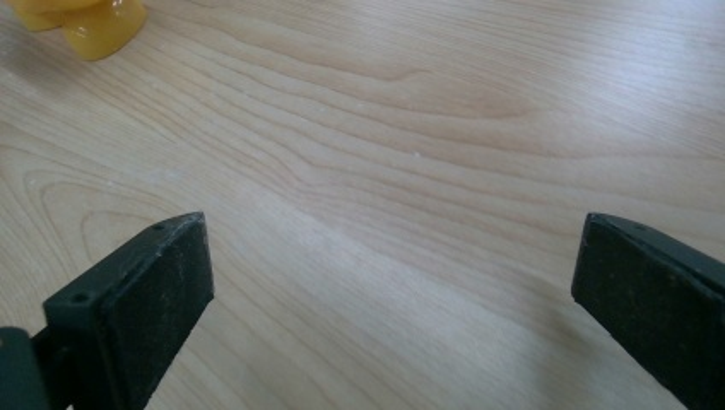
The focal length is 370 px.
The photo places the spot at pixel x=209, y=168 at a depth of 0.149 m.
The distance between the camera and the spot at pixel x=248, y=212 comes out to 0.134 m.
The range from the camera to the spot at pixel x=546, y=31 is 0.167 m.
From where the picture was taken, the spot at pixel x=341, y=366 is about 0.103 m away.
